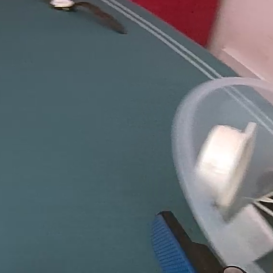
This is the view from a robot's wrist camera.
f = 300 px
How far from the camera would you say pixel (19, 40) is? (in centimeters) 30
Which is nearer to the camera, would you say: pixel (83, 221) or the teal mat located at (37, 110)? pixel (83, 221)
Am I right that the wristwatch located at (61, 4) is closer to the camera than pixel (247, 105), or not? no
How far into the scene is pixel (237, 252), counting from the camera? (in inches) 6
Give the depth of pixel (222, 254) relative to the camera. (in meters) 0.14
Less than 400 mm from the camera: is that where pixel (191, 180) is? yes
